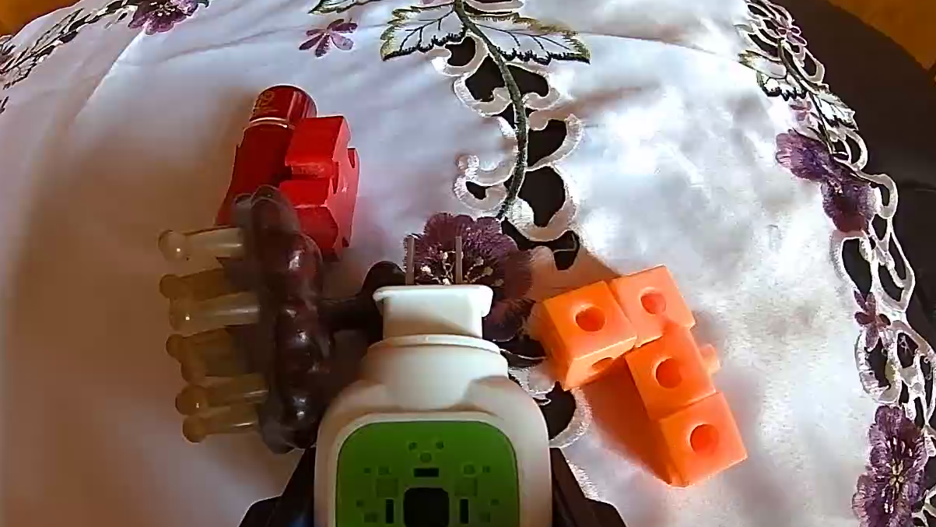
the orange block located at (587, 333) real width	23 mm.
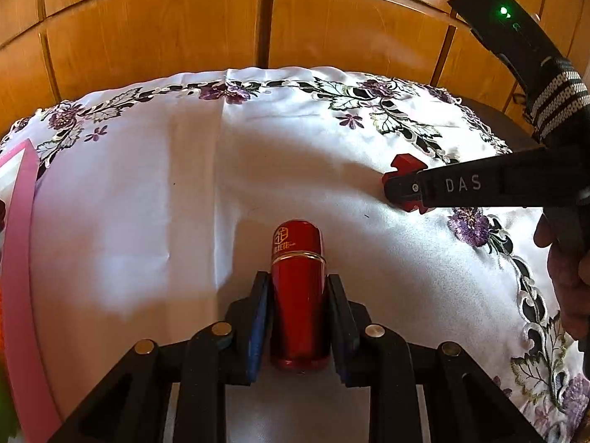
the red cylinder real width	21 mm.
